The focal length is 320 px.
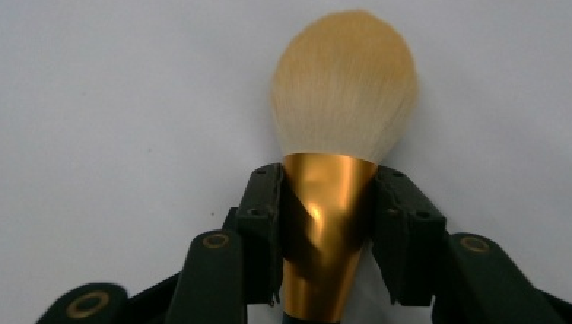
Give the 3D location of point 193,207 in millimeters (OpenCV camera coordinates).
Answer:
(-33, 16, 112)

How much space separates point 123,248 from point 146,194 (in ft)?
0.064

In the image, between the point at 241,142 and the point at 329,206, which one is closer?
the point at 329,206

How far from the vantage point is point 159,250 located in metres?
0.109

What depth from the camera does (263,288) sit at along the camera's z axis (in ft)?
0.225

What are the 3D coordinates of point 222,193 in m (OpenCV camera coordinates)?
(-0.022, 0.011, 0.113)

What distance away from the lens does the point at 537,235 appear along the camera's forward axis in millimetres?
106

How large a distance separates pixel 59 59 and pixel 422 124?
5.77 inches

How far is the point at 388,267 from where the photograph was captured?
0.074 meters

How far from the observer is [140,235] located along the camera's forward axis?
0.110 meters

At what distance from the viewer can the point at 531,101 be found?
4.69 inches

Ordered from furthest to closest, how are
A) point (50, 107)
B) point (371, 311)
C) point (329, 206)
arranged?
1. point (50, 107)
2. point (371, 311)
3. point (329, 206)

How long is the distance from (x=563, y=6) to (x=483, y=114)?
0.064 metres

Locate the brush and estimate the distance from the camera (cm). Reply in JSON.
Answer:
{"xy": [342, 85], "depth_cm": 7.6}

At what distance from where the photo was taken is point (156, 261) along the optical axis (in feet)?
0.353

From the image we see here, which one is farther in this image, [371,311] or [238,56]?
[238,56]

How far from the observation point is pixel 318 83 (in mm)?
78

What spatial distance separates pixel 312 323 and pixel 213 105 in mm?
84
